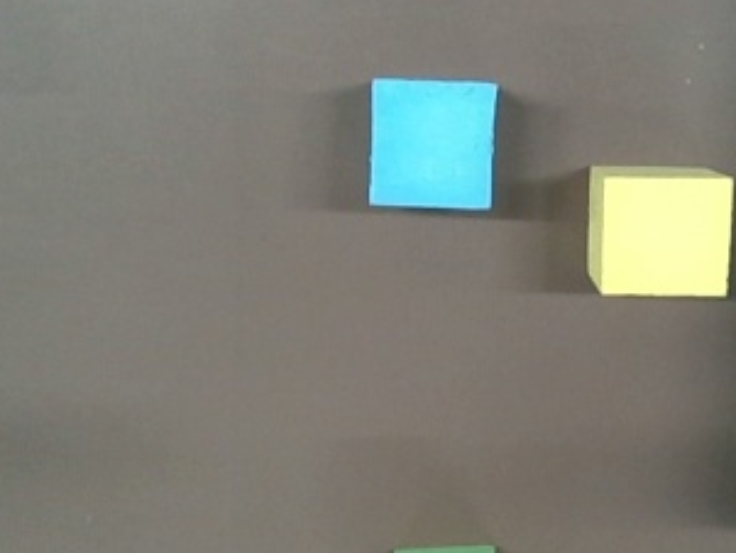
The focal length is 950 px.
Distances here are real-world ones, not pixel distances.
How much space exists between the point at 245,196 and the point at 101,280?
0.095 m

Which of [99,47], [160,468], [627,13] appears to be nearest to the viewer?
[627,13]

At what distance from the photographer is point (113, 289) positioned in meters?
0.551

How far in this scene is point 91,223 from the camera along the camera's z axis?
1.787ft

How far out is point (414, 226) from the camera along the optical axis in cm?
52.6

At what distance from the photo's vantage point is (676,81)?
496 mm

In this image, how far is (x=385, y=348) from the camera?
21.33 inches

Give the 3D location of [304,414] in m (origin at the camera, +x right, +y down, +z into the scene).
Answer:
(-0.035, 0.080, 0.554)

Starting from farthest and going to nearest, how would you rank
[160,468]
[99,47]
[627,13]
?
[160,468] → [99,47] → [627,13]

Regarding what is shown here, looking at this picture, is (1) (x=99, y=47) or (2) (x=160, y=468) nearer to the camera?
(1) (x=99, y=47)

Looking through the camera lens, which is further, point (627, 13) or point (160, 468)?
point (160, 468)

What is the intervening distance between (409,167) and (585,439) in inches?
7.79

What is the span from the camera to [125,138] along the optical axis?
0.533 m

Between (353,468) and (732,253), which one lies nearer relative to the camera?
(732,253)

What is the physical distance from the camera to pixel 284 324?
545 millimetres

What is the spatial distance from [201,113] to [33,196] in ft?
0.343

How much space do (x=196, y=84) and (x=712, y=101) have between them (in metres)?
0.277

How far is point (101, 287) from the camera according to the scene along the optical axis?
0.551 m

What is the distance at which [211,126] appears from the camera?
1.730 ft

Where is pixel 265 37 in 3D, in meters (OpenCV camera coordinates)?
(-0.053, -0.126, 0.515)

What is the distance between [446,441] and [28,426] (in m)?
0.241

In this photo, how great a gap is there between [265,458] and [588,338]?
200 millimetres

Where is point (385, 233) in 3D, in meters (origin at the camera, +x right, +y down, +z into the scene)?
(0.011, -0.023, 0.529)
